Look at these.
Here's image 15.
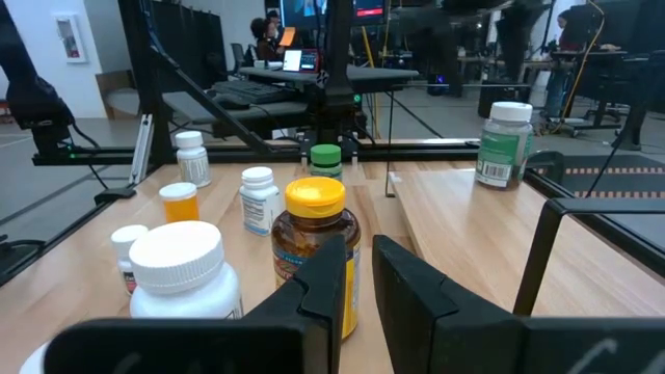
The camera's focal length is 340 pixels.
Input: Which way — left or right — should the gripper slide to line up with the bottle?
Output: left
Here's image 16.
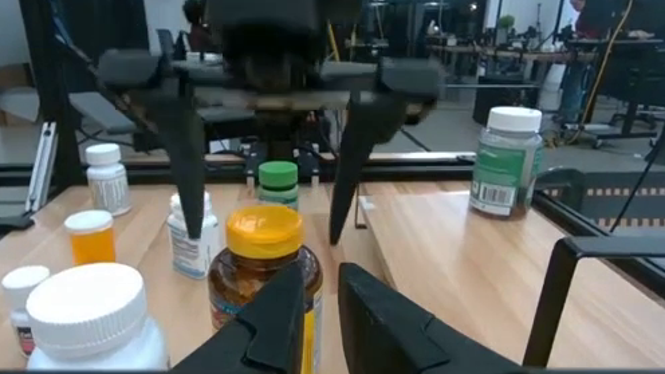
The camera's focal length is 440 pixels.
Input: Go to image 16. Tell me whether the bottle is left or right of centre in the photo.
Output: left
